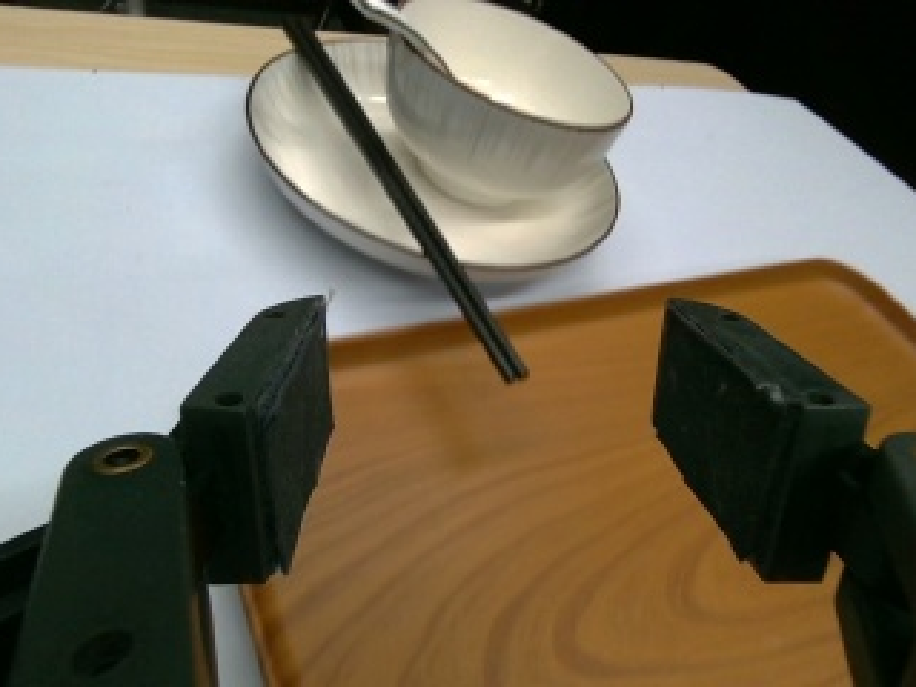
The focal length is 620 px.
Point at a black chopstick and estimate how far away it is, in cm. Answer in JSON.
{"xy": [499, 350], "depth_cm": 21.1}
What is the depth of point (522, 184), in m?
0.268
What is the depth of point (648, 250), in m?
0.337
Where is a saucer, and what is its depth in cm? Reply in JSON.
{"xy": [519, 239], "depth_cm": 30.0}
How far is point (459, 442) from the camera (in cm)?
21.7
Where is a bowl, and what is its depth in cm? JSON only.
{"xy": [510, 121], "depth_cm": 24.1}
